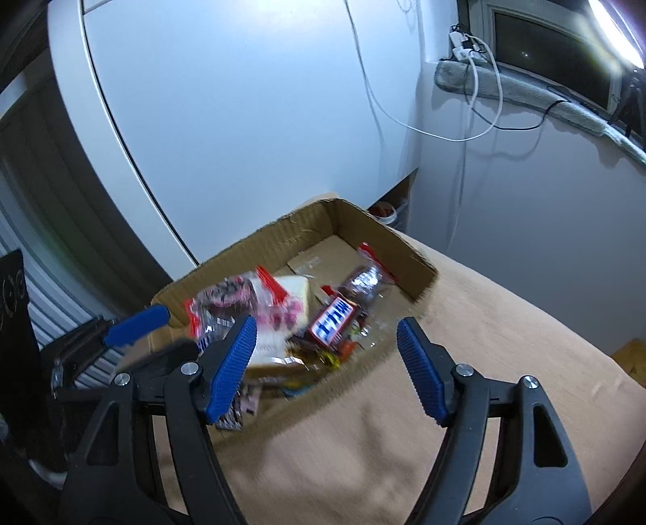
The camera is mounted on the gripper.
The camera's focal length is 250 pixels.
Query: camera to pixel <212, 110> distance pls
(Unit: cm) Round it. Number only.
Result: 23
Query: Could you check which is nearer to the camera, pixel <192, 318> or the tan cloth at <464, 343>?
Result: pixel <192, 318>
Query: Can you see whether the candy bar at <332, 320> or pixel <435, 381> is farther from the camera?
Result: candy bar at <332, 320>
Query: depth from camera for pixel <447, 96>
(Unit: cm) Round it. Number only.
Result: 46
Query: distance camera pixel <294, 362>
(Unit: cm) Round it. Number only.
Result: 17
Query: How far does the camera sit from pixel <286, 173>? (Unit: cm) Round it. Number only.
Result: 35
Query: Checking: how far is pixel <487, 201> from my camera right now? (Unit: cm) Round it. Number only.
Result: 55
